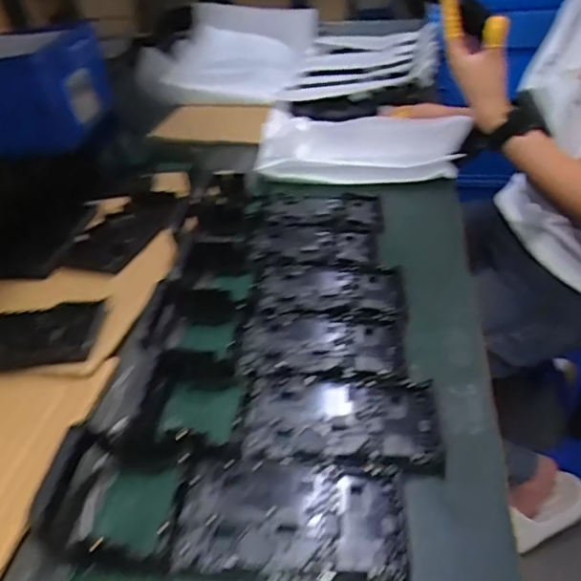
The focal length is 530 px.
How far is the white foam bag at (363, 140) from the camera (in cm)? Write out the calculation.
Edge pixels: (259, 144), (454, 153)
Real size ≈ 25.0 cm
Size in pixels = √((454 − 259)² + (153 − 144)²) = 195 px
Depth = focal length × real size ÷ size in pixels = 530 × 25.0 ÷ 195 = 67.9 cm
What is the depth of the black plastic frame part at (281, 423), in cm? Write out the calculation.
Edge pixels: (164, 403), (439, 427)
Real size ≈ 19.8 cm
Size in pixels = √((439 − 164)² + (427 − 403)²) = 276 px
Depth = focal length × real size ÷ size in pixels = 530 × 19.8 ÷ 276 = 38.0 cm
